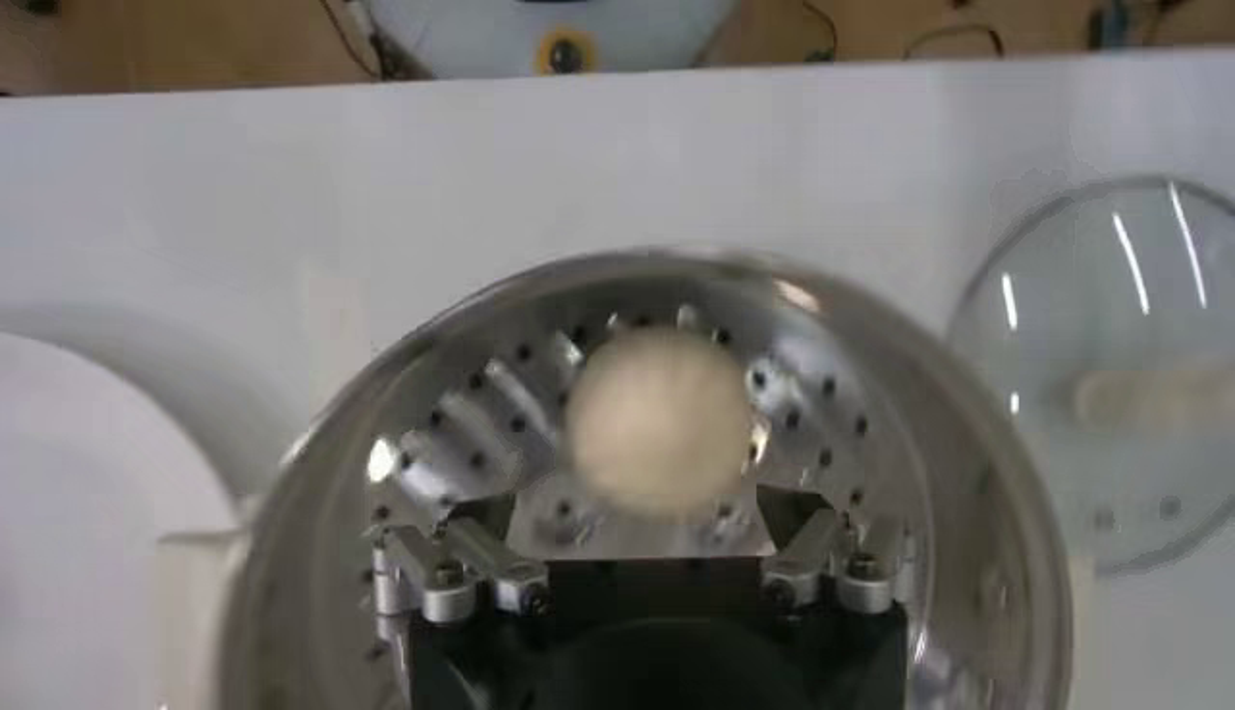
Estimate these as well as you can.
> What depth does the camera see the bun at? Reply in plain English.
Maybe 23.6cm.
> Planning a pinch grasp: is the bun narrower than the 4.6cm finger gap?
No
